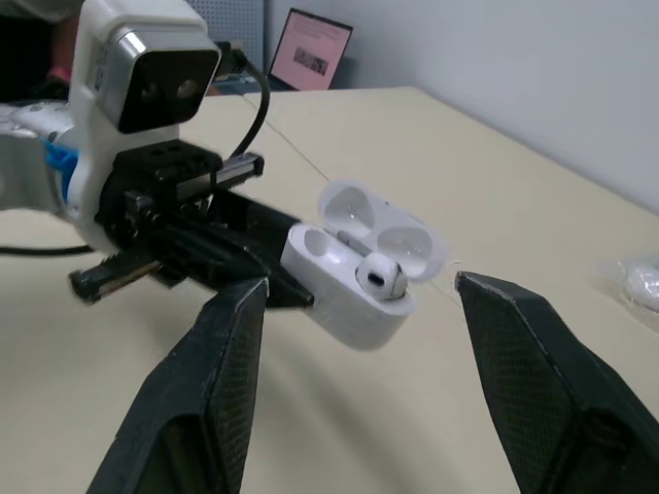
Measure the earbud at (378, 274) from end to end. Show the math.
Actual size ≈ 1.6 cm
Edge pixels: (361, 263), (403, 292)
Size in the image = sqrt((403 - 361)^2 + (292 - 263)^2) = 51 px
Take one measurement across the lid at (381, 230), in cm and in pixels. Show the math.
Actual size ≈ 1.9 cm
Edge pixels: (367, 254), (396, 207)
Size in the image = sqrt((396 - 367)^2 + (254 - 207)^2) = 55 px
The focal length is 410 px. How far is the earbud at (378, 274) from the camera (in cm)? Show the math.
Depth = focal length * actual size / size in the image = 410 * 1.6 / 51 = 12.9 cm
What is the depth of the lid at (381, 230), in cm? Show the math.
Depth = focal length * actual size / size in the image = 410 * 1.9 / 55 = 14.2 cm
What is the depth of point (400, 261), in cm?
12.8
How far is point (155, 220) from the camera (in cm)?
15.8
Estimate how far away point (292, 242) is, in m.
0.134
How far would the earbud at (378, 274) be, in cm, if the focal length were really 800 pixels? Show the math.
Depth = focal length * actual size / size in the image = 800 * 1.6 / 51 = 25.1 cm
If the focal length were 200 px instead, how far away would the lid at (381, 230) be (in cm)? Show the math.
Depth = focal length * actual size / size in the image = 200 * 1.9 / 55 = 6.9 cm
